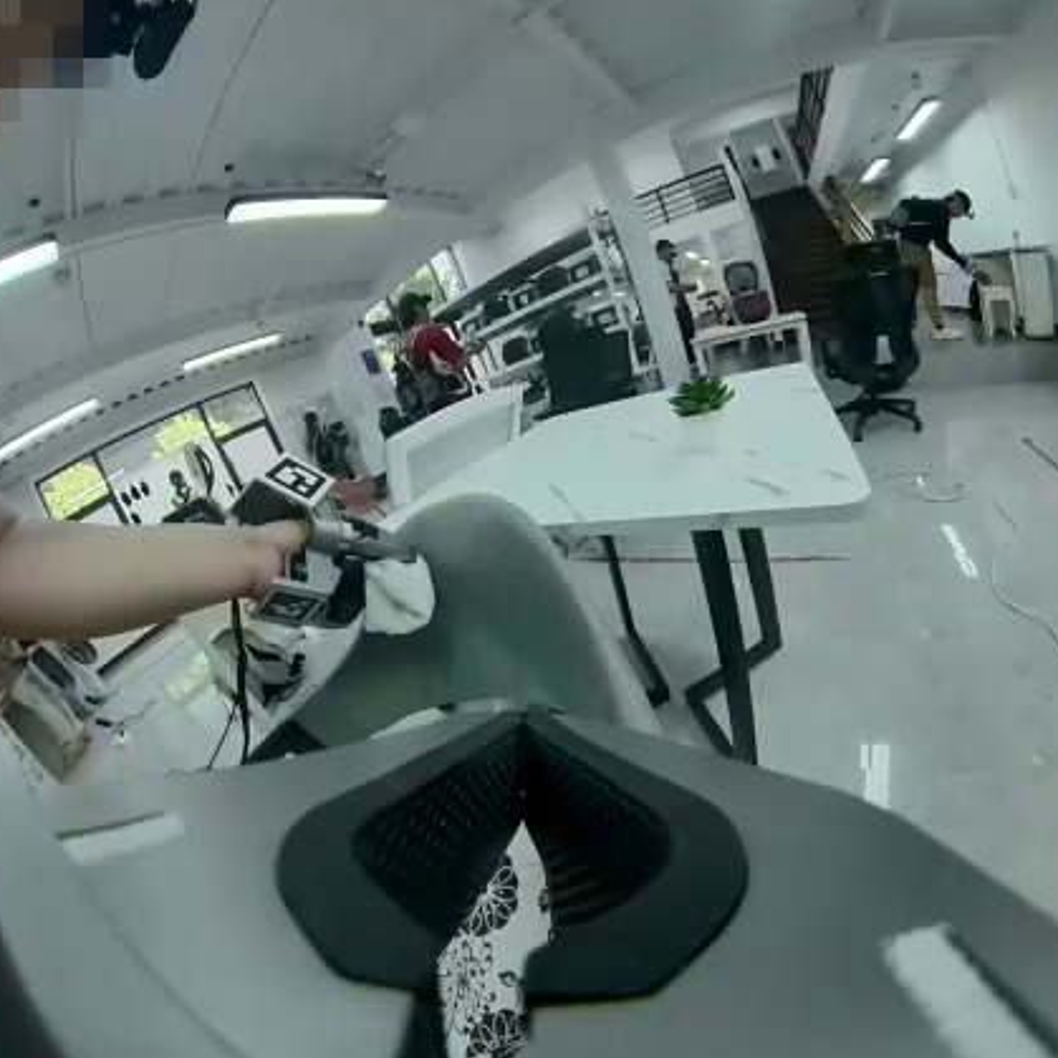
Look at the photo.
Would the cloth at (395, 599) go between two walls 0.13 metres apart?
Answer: Yep.
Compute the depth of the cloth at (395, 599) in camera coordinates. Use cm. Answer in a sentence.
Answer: The distance between the lens and the cloth at (395, 599) is 38 centimetres.
